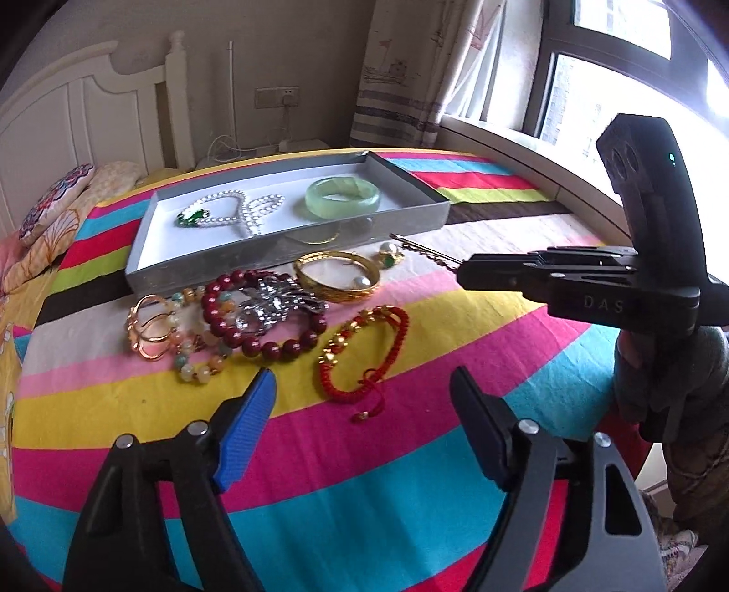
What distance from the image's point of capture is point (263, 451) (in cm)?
11.7

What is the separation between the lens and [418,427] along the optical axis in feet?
0.438

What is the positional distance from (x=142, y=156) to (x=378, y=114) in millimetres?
888

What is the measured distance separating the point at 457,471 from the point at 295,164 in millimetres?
356

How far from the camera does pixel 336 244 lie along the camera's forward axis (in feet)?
0.739

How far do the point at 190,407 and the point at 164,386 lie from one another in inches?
0.97

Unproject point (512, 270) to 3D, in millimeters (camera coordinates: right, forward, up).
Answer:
(83, 140, 16)

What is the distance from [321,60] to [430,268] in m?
1.097

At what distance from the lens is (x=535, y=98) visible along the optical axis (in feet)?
2.180

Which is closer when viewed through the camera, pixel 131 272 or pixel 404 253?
pixel 131 272

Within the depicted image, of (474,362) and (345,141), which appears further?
(345,141)

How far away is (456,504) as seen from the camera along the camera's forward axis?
10.4 cm

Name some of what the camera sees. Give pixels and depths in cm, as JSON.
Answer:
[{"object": "striped bed cover", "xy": [410, 455], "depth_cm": 12.3}]

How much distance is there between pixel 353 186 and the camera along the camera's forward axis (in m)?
0.297

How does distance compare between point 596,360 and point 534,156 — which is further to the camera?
point 534,156

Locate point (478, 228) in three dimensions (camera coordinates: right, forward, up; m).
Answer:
(0.128, 0.288, 0.080)

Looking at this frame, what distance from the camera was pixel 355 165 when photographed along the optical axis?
0.356m

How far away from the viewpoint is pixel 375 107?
75.3 centimetres
